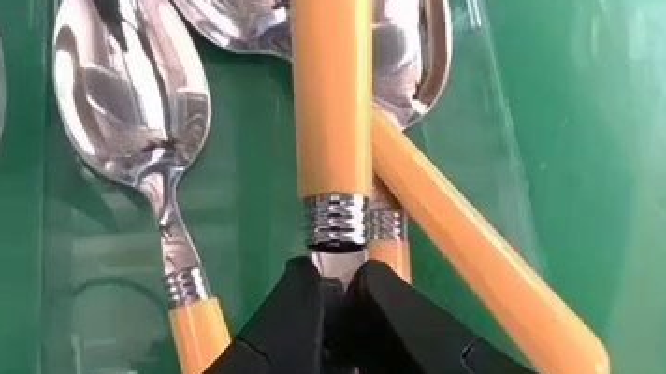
[request] Say the depth of the can at 333,339. Answer in a sentence.
[reply] The camera can't see the can from here.
